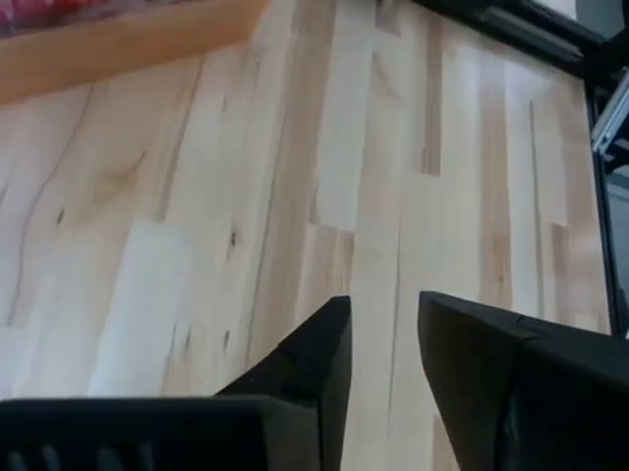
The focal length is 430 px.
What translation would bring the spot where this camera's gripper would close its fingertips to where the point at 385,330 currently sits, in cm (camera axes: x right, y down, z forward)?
(4.4, 6.2, 25.6)

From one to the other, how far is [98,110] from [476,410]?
0.344 meters

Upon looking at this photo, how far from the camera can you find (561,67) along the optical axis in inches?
21.46

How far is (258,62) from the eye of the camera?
389mm

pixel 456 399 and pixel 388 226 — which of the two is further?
pixel 388 226

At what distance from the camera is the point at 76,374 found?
0.914 ft

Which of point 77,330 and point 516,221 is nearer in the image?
point 77,330

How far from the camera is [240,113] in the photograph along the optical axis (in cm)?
37.0

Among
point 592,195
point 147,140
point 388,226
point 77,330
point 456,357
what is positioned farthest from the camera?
point 592,195

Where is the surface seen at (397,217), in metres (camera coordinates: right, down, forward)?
(0.079, -0.017, 0.397)

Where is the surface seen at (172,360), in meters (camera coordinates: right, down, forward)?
(-0.098, 0.087, 0.300)

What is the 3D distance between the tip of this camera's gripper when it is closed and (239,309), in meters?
0.233

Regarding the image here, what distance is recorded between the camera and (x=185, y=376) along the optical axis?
30.1 cm

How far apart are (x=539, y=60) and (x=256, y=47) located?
1.248ft

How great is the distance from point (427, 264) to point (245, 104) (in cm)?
21.9

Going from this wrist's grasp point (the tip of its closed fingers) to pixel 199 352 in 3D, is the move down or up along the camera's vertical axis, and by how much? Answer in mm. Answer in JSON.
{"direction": "down", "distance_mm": 63}

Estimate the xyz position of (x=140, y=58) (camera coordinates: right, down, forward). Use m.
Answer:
(-0.131, -0.135, 0.333)

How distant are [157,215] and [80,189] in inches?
2.10

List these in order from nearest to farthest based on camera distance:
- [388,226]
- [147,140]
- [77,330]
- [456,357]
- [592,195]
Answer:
[456,357], [77,330], [147,140], [388,226], [592,195]

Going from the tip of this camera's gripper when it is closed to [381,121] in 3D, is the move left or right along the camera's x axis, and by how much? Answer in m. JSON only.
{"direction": "right", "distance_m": 0.050}

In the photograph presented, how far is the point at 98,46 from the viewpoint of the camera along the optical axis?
0.299m

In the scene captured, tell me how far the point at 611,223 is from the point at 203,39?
48.9cm

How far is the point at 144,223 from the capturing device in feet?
1.046

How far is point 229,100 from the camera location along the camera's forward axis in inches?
14.55

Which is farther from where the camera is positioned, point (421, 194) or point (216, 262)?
point (421, 194)

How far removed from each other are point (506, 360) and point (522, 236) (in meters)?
0.427

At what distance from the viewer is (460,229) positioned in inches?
16.46
